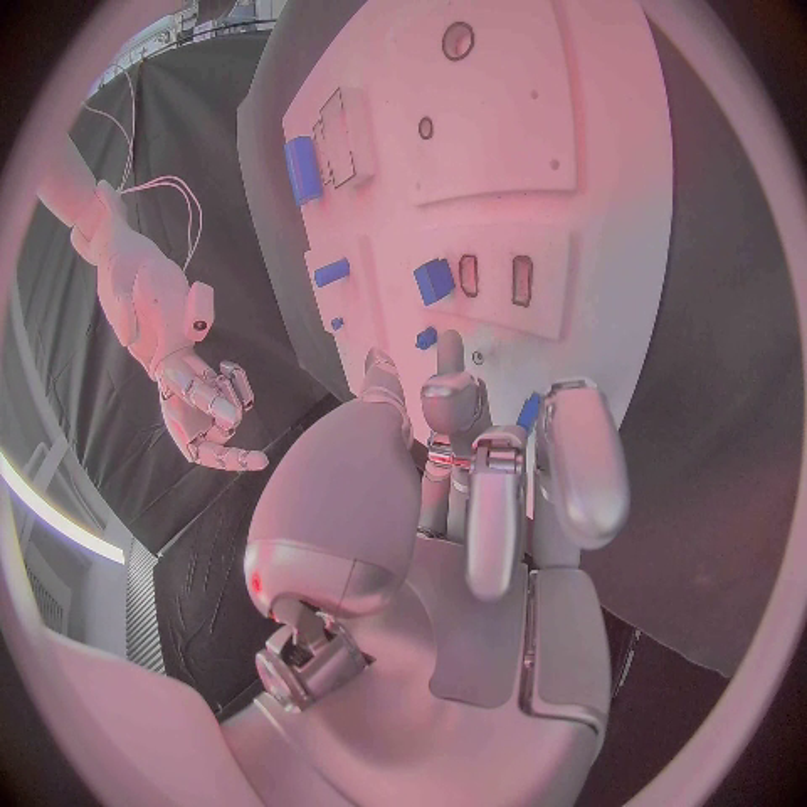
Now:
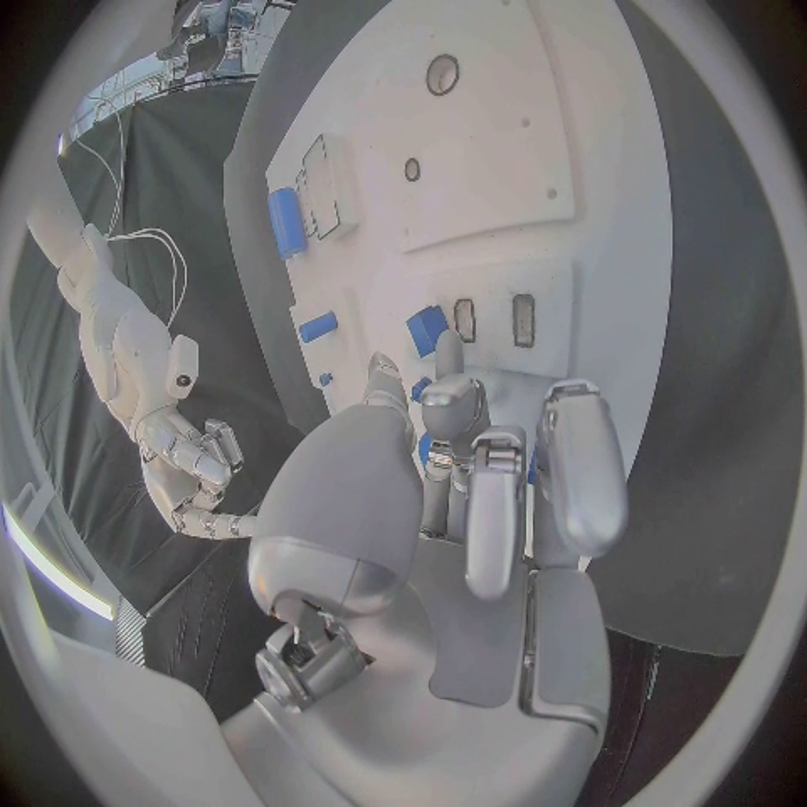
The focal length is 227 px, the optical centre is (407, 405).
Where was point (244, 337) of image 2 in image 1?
[257, 280]
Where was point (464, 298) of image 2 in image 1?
[469, 254]
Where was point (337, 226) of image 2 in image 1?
[352, 176]
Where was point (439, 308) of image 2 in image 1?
[446, 261]
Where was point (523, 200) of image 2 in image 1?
[528, 168]
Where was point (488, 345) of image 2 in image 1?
[489, 300]
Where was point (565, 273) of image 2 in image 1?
[563, 241]
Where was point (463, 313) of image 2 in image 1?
[467, 268]
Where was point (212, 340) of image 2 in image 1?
[226, 283]
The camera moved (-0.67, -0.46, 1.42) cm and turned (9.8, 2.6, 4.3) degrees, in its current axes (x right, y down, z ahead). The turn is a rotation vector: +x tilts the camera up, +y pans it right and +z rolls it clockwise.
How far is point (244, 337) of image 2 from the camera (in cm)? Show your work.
Match in image 1: (257, 280)
Lens distortion: too large to triangulate
Estimated depth: about 93.4 cm
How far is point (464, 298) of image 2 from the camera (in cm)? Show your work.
Match in image 1: (469, 254)
Lens distortion: too large to triangulate
Estimated depth: about 13.4 cm
